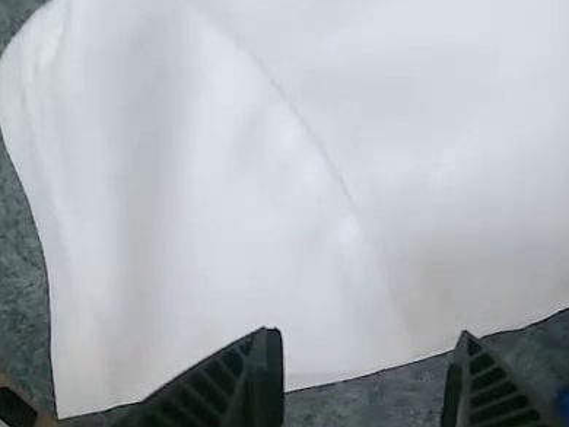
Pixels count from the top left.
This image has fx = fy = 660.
the point at (434, 59) observed depth: 17.7cm
est. distance the white shirt at (432, 111) to the point at (305, 260): 5.6cm
depth at the white shirt at (432, 111): 18.1cm
